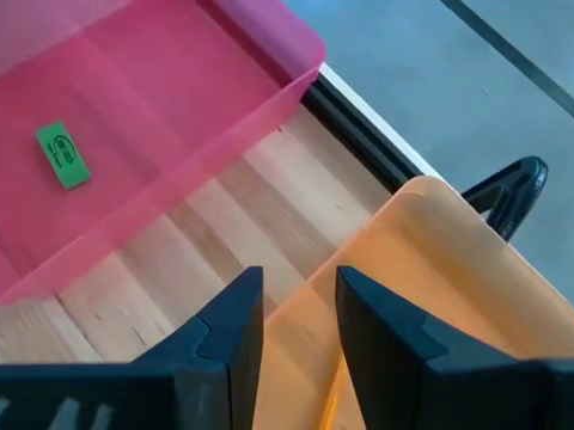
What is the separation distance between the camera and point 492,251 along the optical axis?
24.8 centimetres

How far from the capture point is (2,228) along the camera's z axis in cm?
25.3

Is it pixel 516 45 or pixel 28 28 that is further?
pixel 516 45

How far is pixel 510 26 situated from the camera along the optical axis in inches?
64.16

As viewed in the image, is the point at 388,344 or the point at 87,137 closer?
the point at 388,344

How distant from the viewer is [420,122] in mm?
1417

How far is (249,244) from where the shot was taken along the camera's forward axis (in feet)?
0.910

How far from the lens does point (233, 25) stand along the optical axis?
0.320 meters

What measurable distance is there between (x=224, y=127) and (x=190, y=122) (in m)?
0.026

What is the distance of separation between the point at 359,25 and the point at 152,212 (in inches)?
59.28

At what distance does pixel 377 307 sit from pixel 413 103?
1490 millimetres

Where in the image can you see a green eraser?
(63, 157)

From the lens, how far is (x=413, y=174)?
295mm

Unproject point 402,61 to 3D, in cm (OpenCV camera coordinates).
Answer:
(43.5, -58.2, 149.0)

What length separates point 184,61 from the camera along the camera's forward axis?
0.314m

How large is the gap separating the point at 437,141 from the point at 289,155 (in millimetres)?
1237

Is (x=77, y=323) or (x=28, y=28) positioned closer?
(x=77, y=323)

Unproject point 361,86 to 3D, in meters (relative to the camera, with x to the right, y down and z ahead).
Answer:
(0.270, -0.467, 1.425)
